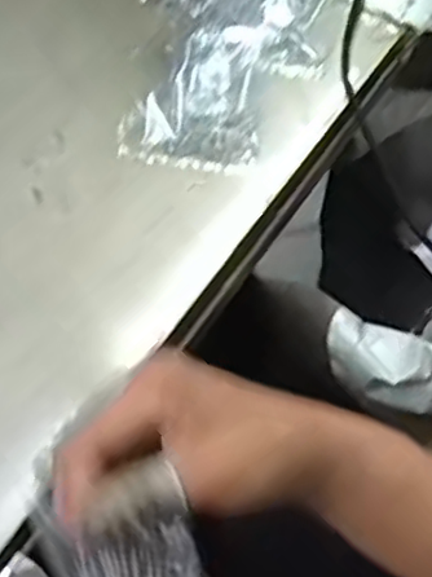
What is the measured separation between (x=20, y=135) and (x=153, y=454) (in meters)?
0.301

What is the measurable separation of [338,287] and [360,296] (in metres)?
0.027

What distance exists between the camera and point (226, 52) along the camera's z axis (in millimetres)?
569

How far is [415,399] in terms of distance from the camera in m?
0.604

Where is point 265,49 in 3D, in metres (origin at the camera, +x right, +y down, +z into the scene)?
(0.036, -0.171, 0.572)

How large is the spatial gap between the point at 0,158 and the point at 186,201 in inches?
5.12

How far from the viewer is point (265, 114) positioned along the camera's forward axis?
21.63 inches

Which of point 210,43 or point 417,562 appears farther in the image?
point 210,43

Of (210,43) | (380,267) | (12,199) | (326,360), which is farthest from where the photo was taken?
(380,267)

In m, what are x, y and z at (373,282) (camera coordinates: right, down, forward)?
(0.178, -0.006, 0.882)

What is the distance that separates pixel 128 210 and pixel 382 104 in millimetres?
305

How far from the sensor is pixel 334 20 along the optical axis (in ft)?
1.961

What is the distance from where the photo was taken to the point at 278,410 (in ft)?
1.134

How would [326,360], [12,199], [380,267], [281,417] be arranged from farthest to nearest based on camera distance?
[380,267]
[326,360]
[12,199]
[281,417]

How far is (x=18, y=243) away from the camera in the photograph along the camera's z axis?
0.503m

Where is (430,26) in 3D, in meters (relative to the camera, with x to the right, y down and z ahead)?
(0.162, -0.197, 0.596)

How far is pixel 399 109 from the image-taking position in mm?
713

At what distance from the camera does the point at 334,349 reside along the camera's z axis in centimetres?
61.4

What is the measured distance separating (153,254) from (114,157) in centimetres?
7.6

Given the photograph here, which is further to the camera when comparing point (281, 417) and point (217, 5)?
point (217, 5)

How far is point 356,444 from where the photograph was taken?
1.182ft

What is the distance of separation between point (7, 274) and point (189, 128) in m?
0.155

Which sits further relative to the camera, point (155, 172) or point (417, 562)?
point (155, 172)
